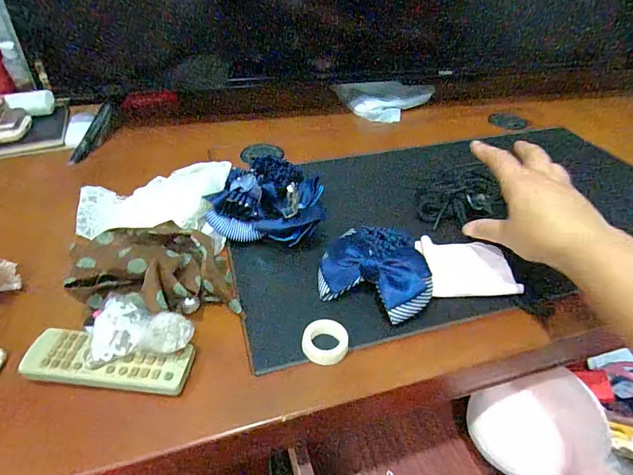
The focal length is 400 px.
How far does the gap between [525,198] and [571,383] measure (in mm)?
215

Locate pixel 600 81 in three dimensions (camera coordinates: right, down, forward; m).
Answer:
(0.577, -0.316, 0.820)

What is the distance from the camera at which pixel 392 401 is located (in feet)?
1.492

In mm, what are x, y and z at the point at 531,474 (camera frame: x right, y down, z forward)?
(199, 219, 375)

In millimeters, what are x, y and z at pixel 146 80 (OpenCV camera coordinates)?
(-276, -254, 654)

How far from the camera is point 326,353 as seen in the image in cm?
32.4

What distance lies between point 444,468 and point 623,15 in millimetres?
855

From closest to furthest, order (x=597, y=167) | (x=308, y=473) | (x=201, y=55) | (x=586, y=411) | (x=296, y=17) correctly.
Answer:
(x=308, y=473)
(x=586, y=411)
(x=597, y=167)
(x=201, y=55)
(x=296, y=17)

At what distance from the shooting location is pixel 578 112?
86.3 cm

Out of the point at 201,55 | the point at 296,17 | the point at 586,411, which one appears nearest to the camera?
the point at 586,411

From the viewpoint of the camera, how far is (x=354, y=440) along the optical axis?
0.436 meters

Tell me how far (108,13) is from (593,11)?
86.4 centimetres

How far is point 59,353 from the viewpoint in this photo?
0.306 metres

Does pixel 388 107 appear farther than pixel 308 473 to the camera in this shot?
Yes

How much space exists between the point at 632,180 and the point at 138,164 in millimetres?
750

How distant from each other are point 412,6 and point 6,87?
789mm

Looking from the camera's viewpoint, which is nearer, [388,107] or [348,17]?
[388,107]

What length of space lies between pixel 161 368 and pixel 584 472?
0.382 meters

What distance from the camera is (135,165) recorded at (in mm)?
654

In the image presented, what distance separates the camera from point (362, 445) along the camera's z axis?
43.7cm

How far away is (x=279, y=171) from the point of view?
1.547 feet

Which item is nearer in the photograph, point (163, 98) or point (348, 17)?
point (163, 98)

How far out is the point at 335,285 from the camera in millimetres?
369
